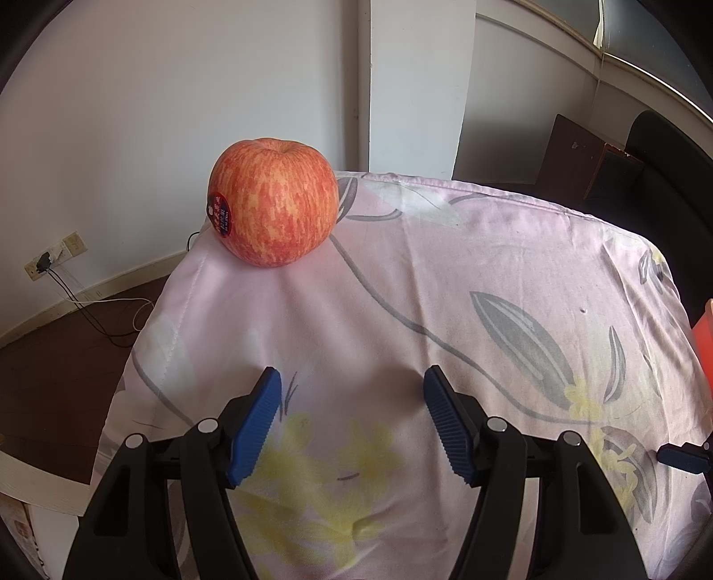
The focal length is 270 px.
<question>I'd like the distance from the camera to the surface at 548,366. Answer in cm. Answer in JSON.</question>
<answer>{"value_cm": 12.5}</answer>
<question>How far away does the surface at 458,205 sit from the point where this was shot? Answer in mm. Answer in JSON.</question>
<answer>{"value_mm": 201}</answer>
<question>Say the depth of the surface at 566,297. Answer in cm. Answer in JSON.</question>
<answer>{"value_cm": 15.3}</answer>
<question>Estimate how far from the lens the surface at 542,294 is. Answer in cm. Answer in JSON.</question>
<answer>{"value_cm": 15.5}</answer>
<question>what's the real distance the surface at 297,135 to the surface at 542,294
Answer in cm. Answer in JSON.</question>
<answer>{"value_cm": 72.1}</answer>
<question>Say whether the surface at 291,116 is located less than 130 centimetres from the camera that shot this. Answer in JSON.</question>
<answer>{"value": true}</answer>
